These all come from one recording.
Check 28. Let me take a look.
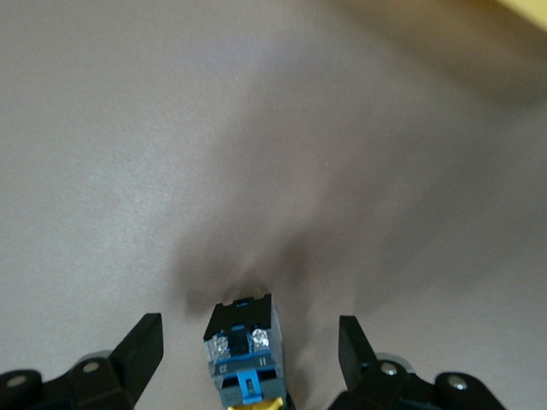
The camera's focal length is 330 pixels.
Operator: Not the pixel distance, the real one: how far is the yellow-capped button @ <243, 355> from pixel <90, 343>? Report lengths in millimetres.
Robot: Approx. 94 millimeters
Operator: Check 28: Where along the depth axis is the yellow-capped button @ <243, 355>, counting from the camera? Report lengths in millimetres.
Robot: Approx. 140 millimeters
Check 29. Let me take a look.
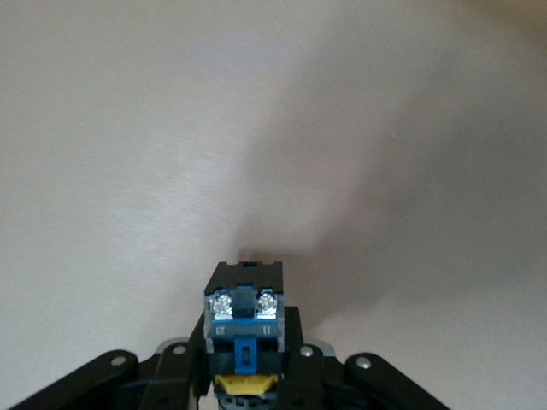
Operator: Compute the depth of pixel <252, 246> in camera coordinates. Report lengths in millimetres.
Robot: Approx. 168 millimeters
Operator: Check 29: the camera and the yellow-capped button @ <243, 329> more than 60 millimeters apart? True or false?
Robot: True
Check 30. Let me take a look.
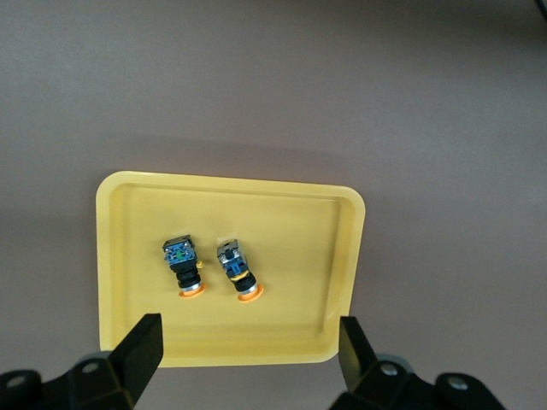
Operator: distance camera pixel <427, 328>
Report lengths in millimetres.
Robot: Approx. 537 millimeters
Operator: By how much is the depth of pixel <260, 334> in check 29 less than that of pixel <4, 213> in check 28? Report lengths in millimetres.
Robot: 52 millimeters
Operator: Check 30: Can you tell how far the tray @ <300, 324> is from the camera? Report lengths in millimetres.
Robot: Approx. 496 millimeters
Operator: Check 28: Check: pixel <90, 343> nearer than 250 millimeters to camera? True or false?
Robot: True
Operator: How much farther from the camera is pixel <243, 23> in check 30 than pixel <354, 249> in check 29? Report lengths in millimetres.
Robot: 226 millimeters
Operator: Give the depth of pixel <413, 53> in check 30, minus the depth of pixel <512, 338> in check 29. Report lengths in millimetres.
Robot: 268 millimeters
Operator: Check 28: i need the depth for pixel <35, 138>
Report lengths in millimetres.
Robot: Approx. 159 millimeters
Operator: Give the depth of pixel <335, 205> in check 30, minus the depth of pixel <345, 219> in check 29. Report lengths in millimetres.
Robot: 298 millimeters
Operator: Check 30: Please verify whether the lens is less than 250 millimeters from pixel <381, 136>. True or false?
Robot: False
